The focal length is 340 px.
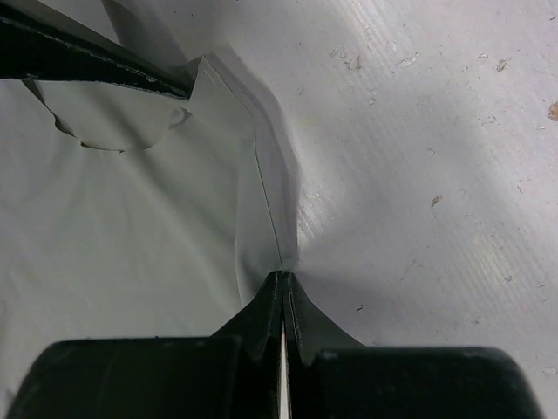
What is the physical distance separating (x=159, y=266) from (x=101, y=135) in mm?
71

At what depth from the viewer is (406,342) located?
0.467 feet

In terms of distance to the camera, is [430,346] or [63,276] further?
[63,276]

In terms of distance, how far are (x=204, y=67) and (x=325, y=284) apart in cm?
10.5

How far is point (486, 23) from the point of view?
0.113 meters

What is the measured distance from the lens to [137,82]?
0.111 metres

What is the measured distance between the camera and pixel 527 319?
0.127 meters

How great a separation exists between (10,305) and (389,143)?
244 millimetres

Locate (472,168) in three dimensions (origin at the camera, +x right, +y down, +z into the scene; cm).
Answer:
(6.7, -1.7, 12.3)

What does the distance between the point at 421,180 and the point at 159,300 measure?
5.48 inches

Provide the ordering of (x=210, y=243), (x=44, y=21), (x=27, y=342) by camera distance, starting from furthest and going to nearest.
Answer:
1. (x=27, y=342)
2. (x=210, y=243)
3. (x=44, y=21)

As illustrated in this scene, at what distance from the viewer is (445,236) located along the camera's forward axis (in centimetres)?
13.0

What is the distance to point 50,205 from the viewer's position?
187mm

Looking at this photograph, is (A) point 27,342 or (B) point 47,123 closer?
(B) point 47,123

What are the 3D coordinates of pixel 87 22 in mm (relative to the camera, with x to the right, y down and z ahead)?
(-93, -90, 159)

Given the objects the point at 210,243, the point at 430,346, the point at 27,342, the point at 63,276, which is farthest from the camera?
the point at 27,342

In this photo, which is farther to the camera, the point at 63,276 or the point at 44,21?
the point at 63,276

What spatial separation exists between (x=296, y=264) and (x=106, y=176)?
105mm

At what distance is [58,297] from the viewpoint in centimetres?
20.0

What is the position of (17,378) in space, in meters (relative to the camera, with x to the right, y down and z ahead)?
(-0.179, 0.109, 0.227)

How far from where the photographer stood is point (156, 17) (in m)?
0.148

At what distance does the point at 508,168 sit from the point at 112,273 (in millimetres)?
190

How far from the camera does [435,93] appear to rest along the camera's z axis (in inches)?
4.80
